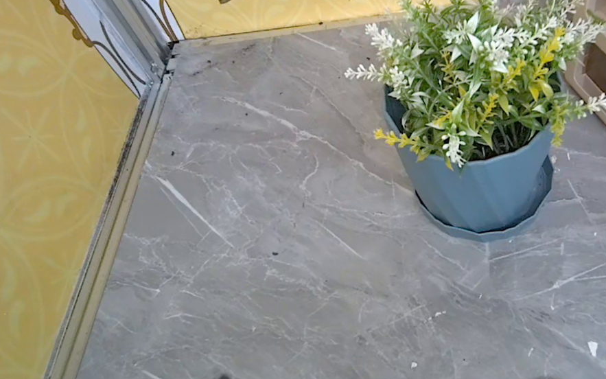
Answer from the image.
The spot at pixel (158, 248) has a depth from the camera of 495 mm.
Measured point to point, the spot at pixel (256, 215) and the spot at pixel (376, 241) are 125 mm apart.
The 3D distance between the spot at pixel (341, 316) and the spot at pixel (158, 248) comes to 196 mm.
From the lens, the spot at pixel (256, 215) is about 481 mm away.
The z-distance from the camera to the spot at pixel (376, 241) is 422 mm.
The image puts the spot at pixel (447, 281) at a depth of 376 mm.
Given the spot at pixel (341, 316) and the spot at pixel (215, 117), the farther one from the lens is the spot at pixel (215, 117).
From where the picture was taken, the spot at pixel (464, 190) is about 316 mm away.
